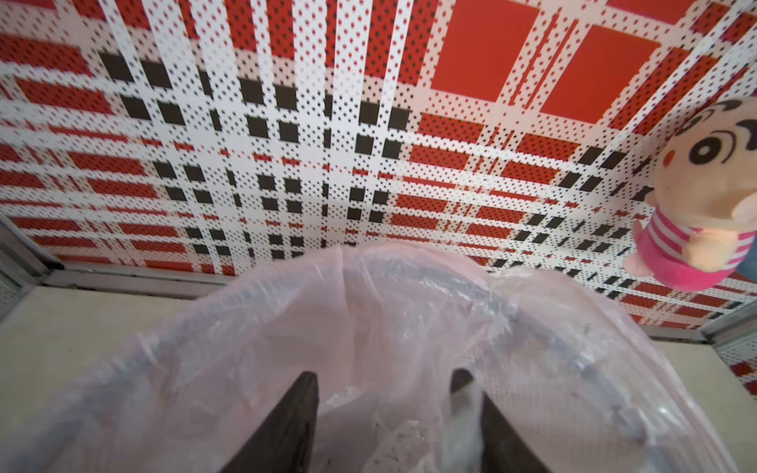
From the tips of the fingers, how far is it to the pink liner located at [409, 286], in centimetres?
4.7 cm
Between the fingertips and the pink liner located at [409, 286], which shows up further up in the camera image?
the pink liner located at [409, 286]
